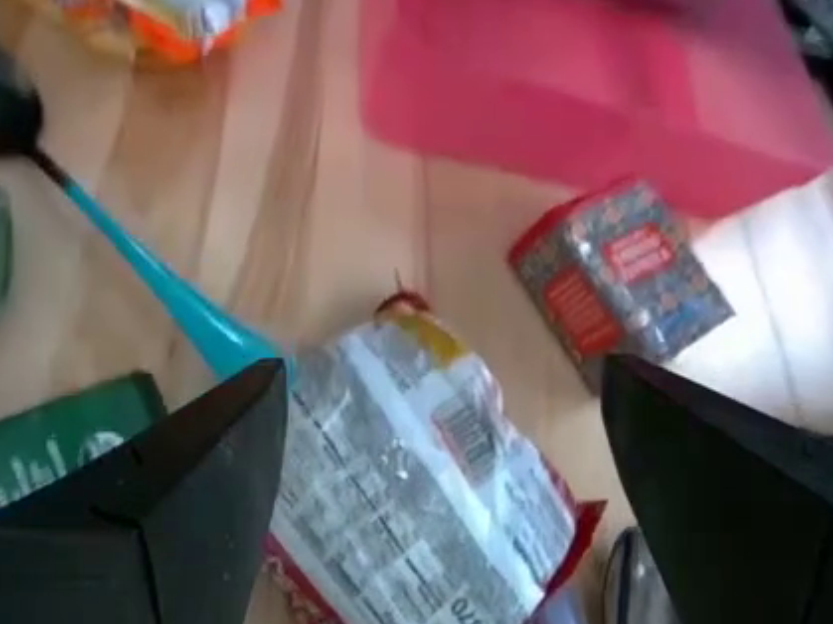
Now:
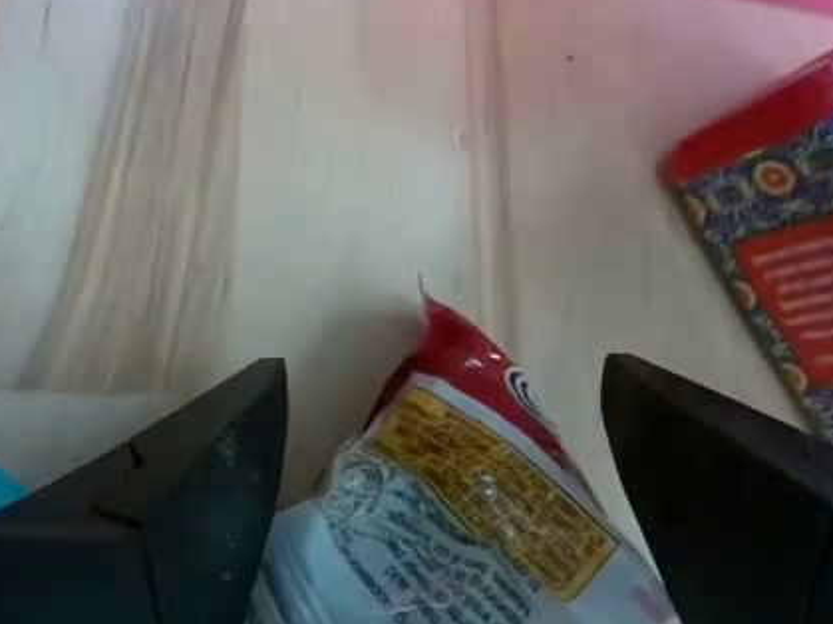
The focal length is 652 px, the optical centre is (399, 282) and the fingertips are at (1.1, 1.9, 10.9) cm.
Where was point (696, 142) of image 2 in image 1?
[520, 243]
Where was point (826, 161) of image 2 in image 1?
[560, 243]
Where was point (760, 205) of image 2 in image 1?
[546, 267]
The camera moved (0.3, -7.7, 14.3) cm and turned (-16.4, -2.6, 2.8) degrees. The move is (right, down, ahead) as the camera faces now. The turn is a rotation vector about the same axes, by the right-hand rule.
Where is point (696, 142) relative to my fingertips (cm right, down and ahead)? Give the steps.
In image 1: (520, 243)
Lens distortion: small
Corrected for the turn = (520, 243) rotated by (16.4, 2.6, -2.8) degrees = (553, 38)
Shift in x = 553 − 696 = -143 px
Pixels from centre = 553 − 399 = 154 px
Depth = (focal length × move right − pixels from centre × move ahead) / shift = (652 × 0.3 − 154 × 14.3) / (-143) = (195.6 − 2202.2) / (-143) = -2006.6 / (-143) = 14.0 cm
Right of the camera = (x − centre x) × depth / focal length = (696 − 399) × 14.0 / 652 = 6.4 cm
Down from the camera = (y − centre y) × depth / focal length = (142 − 282) × 14.0 / 652 = -3.0 cm
From the fingertips = (right, down, depth) − fingertips = (6.4, -3.0, 14.0) − (1.1, 1.9, 10.9) = (5.3, -4.9, 3.1) cm
Between the fingers? no
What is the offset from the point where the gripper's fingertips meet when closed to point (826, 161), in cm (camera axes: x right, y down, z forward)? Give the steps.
In image 1: (560, 243)
Lens distortion: small
Corrected for the turn = (560, 243) rotated by (16.4, 2.6, -2.8) degrees = (596, 36)
Shift in x = 596 − 826 = -230 px
Pixels from centre = 596 − 399 = 197 px
Depth = (focal length × move right − pixels from centre × move ahead) / shift = (652 × 0.3 − 197 × 14.3) / (-230) = (195.6 − 2817.1) / (-230) = -2621.5 / (-230) = 11.4 cm
Right of the camera = (x − centre x) × depth / focal length = (826 − 399) × 11.4 / 652 = 7.5 cm
Down from the camera = (y − centre y) × depth / focal length = (161 − 282) × 11.4 / 652 = -2.1 cm
From the fingertips = (right, down, depth) − fingertips = (7.5, -2.1, 11.4) − (1.1, 1.9, 10.9) = (6.4, -4.0, 0.5) cm
Between the fingers? no
